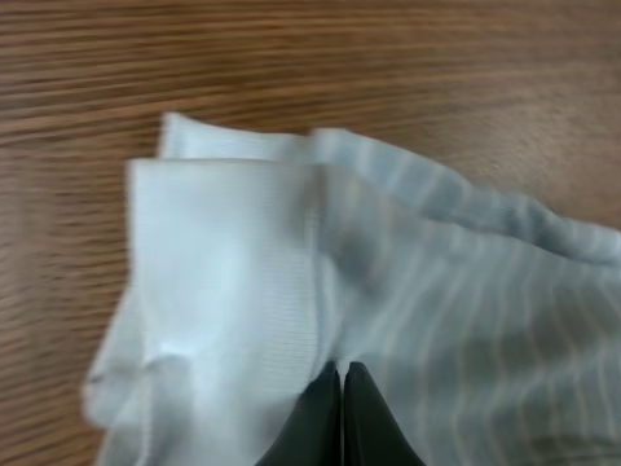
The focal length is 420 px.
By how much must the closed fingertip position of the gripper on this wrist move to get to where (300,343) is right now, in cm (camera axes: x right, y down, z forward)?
(-0.9, -0.7, 0.9)

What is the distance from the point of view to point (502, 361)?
0.128m

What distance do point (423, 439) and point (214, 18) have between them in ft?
0.410

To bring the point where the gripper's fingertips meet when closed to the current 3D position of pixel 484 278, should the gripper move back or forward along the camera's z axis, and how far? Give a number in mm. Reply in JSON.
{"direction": "forward", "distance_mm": 29}

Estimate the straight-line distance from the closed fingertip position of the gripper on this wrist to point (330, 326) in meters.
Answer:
0.017

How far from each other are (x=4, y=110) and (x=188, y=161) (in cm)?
3.5

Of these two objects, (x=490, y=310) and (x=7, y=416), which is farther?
(x=490, y=310)

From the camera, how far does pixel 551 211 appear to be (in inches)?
5.09

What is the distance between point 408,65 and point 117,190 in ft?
0.261

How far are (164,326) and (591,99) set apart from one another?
14.8 cm

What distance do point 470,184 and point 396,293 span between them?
0.039 m

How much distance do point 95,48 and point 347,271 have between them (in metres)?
0.075

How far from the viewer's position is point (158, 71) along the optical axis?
0.313ft

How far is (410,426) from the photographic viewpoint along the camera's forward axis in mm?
119

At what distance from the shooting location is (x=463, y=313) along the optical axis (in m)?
0.123

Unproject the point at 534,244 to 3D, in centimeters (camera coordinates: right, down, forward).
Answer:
(7.3, 0.4, 13.0)

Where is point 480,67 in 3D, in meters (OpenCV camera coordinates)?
(0.050, -0.049, 0.119)

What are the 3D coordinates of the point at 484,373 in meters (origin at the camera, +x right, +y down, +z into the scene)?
(0.054, 0.044, 0.126)

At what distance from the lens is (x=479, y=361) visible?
0.126 meters

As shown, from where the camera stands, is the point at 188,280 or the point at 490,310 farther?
the point at 490,310

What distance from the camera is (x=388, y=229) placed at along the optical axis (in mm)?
112

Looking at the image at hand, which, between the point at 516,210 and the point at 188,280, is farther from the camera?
the point at 516,210

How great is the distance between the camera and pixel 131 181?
0.312ft

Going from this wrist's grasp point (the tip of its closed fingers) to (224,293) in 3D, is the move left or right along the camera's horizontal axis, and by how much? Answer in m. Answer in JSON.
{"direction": "left", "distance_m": 0.027}

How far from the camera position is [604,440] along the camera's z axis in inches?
5.65
